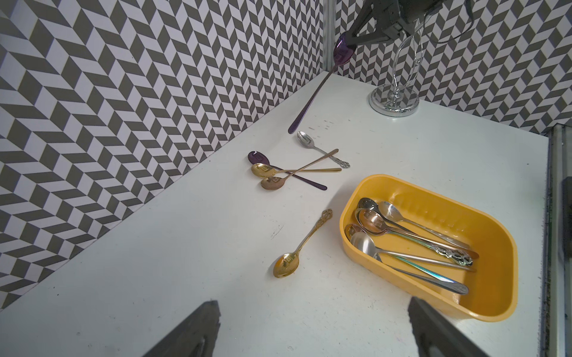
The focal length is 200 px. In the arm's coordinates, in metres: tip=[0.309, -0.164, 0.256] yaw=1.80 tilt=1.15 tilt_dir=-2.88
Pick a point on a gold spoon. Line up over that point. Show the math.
Gold spoon: at (287, 264)
Where the gripper would land: (311, 341)
Error right in the image: about -0.036 m
Error up in the image: about 0.098 m
Image right, in the arm's axes = (cos(yaw), sin(yaw)) = (cos(1.80), sin(1.80)) = (-0.227, 0.974)
Image up, in the arm's axes = (-sin(yaw), cos(yaw)) = (-0.974, -0.227)
Move = error right * image right + error up * image up = -0.036 * (-0.227, 0.974) + 0.098 * (-0.974, -0.227) = (-0.087, -0.057) m
Target = tip + move = (0.309, -0.164) + (-0.087, -0.057) = (0.222, -0.221) m
Length of the move = sqrt((-0.087)^2 + (-0.057)^2) = 0.104 m
Lined up before moving (within 0.02 m)? 0.104 >= 0.02, so no
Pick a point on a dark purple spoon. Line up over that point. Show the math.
Dark purple spoon: at (257, 158)
Where the gripper would land: (311, 341)
Error right in the image: about -0.117 m
Error up in the image: about 0.342 m
Image right, in the arm's axes = (cos(yaw), sin(yaw)) = (cos(1.80), sin(1.80)) = (-0.227, 0.974)
Image up, in the arm's axes = (-sin(yaw), cos(yaw)) = (-0.974, -0.227)
Move = error right * image right + error up * image up = -0.117 * (-0.227, 0.974) + 0.342 * (-0.974, -0.227) = (-0.307, -0.192) m
Target = tip + move = (0.309, -0.164) + (-0.307, -0.192) = (0.002, -0.356) m
Length of the move = sqrt((-0.307)^2 + (-0.192)^2) = 0.362 m
Lined up before moving (within 0.02 m)? 0.362 >= 0.02, so no
